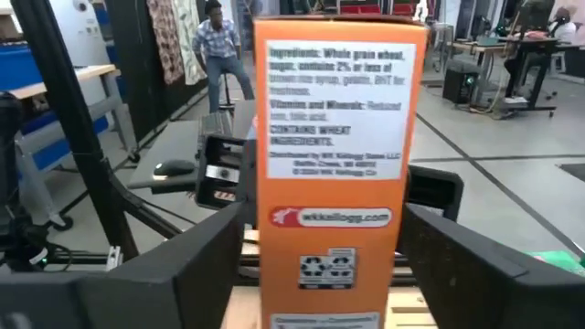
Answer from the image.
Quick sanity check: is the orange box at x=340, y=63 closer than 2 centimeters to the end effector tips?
no
